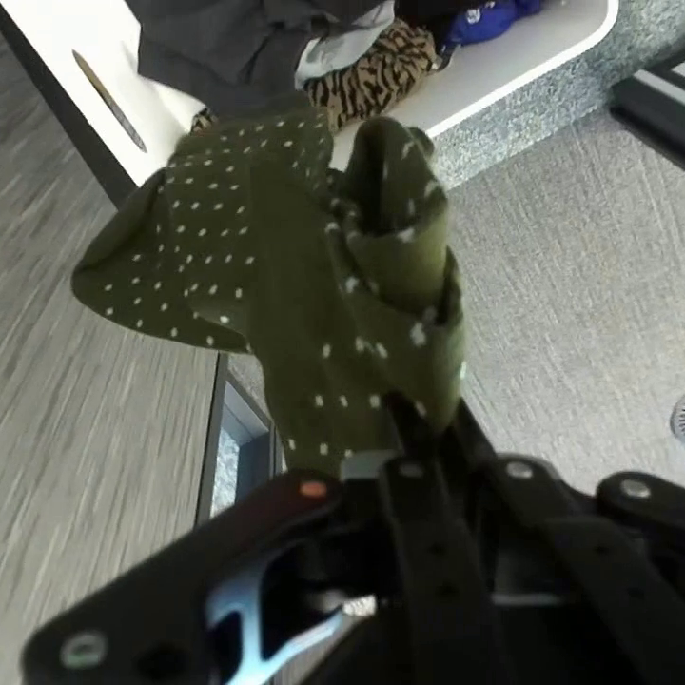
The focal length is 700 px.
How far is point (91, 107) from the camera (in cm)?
57.4
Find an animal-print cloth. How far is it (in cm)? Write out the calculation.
Location: (357, 91)
Opposite edges: (362, 56), (396, 104)
Size in pixels = sqrt((396 - 362)^2 + (104 - 56)^2) = 59 px
Physical size: about 5.2 cm
Distance = focal length * physical size / size in pixels = 700 * 5.2 / 59 = 61.7 cm
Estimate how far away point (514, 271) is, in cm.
162.2
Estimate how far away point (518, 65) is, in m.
0.557
